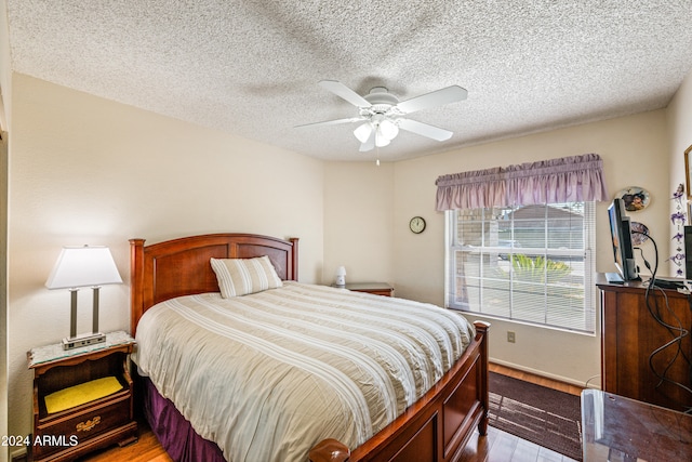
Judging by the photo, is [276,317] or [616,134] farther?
[616,134]

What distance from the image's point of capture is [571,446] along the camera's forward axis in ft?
6.64

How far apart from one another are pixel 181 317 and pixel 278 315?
663 millimetres

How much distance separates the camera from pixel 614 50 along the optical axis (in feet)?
5.72

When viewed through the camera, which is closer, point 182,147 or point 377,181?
point 182,147

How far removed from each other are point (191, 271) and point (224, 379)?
5.59 feet

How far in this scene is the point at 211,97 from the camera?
2391 mm

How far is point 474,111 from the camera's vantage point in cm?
265

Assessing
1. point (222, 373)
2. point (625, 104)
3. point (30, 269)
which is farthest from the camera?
point (625, 104)

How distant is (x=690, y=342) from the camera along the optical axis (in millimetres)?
1409

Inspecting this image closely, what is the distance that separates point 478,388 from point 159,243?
9.20 ft

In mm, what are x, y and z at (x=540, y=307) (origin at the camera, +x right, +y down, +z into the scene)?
(2078, 822, 3180)

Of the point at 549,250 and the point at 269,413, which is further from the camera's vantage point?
the point at 549,250

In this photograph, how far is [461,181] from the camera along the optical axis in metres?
3.64

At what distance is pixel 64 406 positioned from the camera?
1830mm

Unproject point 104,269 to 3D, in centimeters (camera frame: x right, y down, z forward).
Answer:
(-167, 27, 205)

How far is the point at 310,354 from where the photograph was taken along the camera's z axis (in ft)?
4.54

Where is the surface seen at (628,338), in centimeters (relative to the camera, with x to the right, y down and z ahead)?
(147, 56, 154)

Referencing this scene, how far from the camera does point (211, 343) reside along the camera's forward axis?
1597 millimetres

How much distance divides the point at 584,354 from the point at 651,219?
137cm

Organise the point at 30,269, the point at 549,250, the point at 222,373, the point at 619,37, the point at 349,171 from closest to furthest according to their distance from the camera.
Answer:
the point at 222,373
the point at 619,37
the point at 30,269
the point at 549,250
the point at 349,171

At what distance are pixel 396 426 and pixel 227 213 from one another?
2666 millimetres

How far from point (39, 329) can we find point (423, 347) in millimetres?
2573
